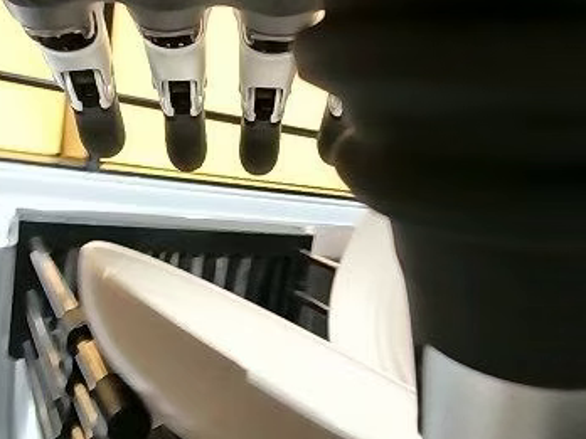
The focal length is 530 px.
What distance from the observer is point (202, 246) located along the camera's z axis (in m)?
0.448

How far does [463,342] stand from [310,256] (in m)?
0.433

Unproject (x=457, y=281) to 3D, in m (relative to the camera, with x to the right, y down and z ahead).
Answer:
(0.019, 0.007, 0.065)

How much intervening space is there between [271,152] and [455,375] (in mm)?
150

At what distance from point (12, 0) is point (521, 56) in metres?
0.085

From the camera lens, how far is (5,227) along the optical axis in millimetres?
357

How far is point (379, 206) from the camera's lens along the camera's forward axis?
6.5cm

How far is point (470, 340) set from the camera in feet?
0.222

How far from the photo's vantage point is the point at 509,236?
0.190ft

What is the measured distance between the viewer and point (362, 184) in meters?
0.065

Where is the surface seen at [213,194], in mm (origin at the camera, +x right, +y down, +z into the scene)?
(-75, -24, 490)

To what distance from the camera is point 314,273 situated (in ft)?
1.662

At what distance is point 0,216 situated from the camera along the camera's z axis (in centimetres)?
36.6

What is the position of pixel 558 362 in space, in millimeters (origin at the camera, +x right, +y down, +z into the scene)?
(30, 17, 65)

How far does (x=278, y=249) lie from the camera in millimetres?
481
